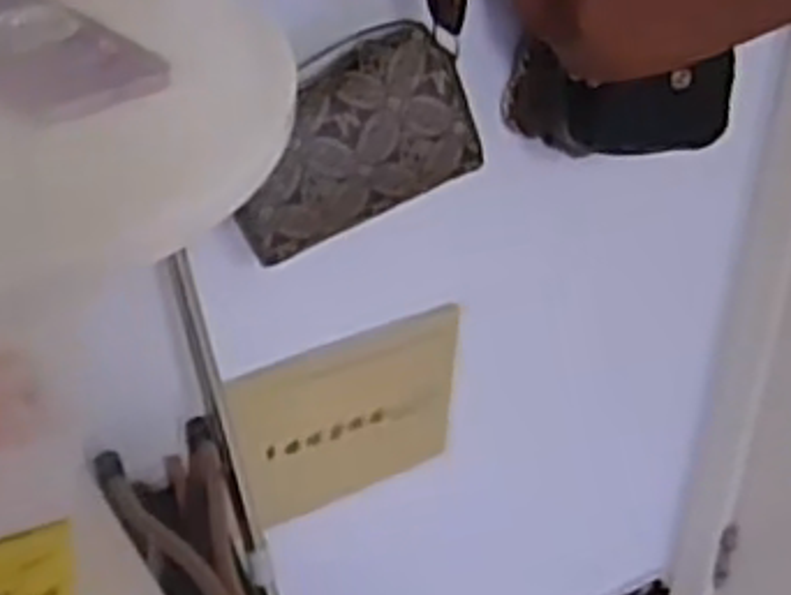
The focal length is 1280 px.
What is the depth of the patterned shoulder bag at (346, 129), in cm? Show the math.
Opposite edges: (235, 219), (471, 107)
True size ~ 22.1 cm
Apparent size = sqrt((471 - 235)**2 + (219 - 107)**2) = 261 px
Depth = focal length * true size / apparent size = 1280 * 22.1 / 261 = 108.4 cm
